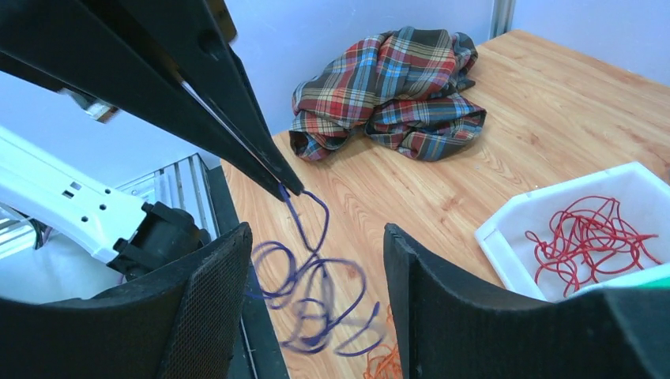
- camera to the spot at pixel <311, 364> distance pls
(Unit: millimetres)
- 370 mm
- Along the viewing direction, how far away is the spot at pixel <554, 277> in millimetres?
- 371 mm
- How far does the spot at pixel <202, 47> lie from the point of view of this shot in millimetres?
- 112 mm
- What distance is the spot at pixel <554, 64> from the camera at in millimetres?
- 635 mm
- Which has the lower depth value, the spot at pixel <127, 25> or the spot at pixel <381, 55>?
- The spot at pixel <127, 25>
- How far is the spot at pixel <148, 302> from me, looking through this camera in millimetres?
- 64 mm
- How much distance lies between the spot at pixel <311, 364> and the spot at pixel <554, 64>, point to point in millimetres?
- 669 mm
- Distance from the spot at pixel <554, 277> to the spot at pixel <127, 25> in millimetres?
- 435 mm
